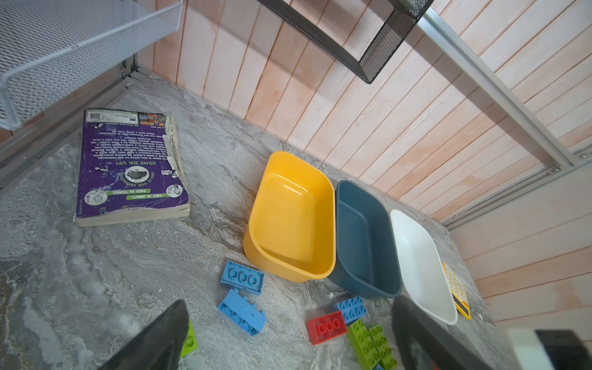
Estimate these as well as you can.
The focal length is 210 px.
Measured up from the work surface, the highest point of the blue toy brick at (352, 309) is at 2.3 cm.
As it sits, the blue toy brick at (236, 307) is 3.2 cm tall.
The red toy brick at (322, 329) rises 2.2 cm from the work surface.
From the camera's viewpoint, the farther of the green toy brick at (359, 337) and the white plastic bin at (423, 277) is the white plastic bin.
